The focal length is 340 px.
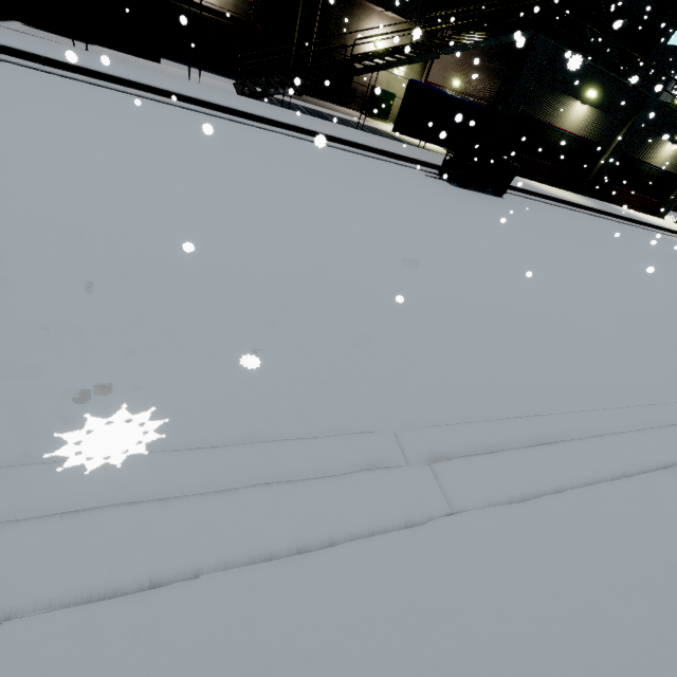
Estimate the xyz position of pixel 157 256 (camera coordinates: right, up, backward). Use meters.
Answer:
(-1.98, 0.90, -3.70)

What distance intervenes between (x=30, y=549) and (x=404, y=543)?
1719 mm

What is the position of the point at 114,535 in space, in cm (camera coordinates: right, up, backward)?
(-99, -88, -150)

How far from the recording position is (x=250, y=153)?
7.75 m

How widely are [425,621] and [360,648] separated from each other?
36 centimetres

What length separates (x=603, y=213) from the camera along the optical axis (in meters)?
16.9

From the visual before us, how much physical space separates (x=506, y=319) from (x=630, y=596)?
3527mm

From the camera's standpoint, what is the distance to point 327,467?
7.48 ft

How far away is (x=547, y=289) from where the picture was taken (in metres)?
6.50

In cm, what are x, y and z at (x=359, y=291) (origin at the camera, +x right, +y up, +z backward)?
(27, 61, -437)

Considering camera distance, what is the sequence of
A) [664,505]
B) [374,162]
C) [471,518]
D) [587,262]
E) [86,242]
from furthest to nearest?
[374,162], [587,262], [86,242], [664,505], [471,518]

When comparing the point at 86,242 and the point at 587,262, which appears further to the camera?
the point at 587,262

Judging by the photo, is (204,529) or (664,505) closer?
(204,529)

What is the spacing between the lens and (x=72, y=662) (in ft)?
3.99

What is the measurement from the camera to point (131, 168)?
527cm

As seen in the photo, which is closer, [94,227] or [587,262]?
[94,227]

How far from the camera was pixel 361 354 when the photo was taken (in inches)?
134

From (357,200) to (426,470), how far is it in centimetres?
641

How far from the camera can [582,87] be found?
1582cm

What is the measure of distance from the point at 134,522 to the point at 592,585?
8.33ft

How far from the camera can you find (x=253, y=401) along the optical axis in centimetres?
261

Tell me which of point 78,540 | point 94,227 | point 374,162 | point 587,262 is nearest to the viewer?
point 78,540

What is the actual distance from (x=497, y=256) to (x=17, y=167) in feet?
26.3
